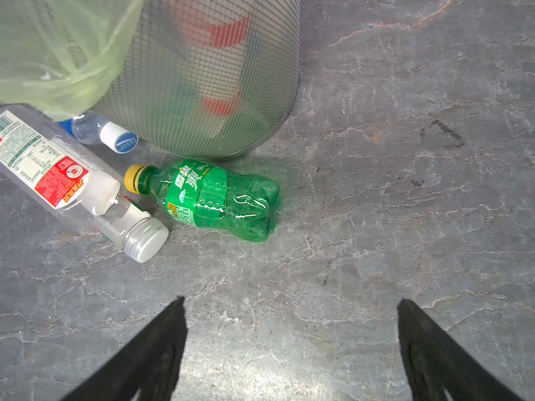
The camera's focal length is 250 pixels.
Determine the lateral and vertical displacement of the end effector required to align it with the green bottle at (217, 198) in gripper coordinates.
To line the gripper up with the green bottle at (217, 198) in its own frame, it should move 0.072 m left and 0.030 m down.
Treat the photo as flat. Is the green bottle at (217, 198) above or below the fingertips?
In the photo, the green bottle at (217, 198) is above the fingertips.
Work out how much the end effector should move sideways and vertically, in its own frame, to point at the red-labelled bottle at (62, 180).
To line the gripper up with the red-labelled bottle at (62, 180) in its own frame, it should move 0.225 m left and 0.021 m down.
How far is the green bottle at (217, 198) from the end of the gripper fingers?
The fingertips are 0.153 m from the green bottle at (217, 198).
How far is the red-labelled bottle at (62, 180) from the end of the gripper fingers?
The fingertips are 0.270 m from the red-labelled bottle at (62, 180).
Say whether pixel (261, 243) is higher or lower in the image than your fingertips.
In the image, pixel (261, 243) appears higher than the fingertips.
